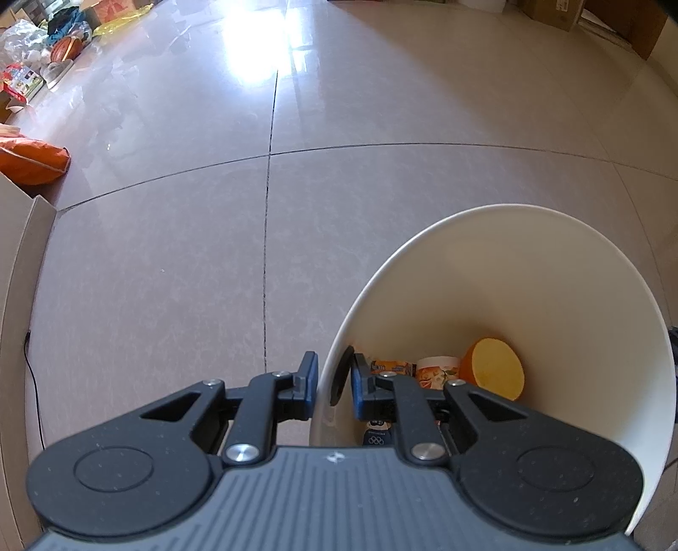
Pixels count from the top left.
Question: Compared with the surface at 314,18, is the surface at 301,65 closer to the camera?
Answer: yep

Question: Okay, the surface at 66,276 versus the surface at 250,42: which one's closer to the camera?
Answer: the surface at 66,276

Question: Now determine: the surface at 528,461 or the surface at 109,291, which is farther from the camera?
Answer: the surface at 109,291

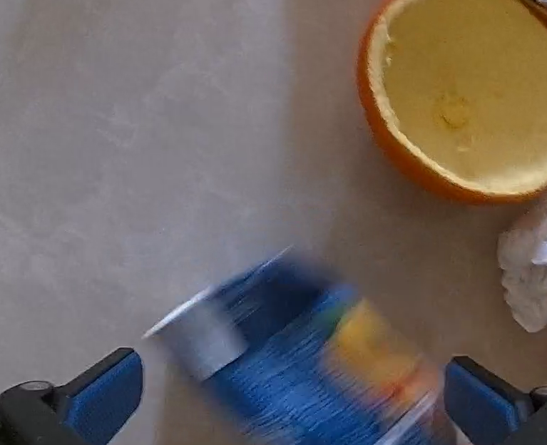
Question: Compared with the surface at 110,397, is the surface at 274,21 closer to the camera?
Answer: nope

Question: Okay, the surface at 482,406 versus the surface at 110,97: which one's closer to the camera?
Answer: the surface at 482,406

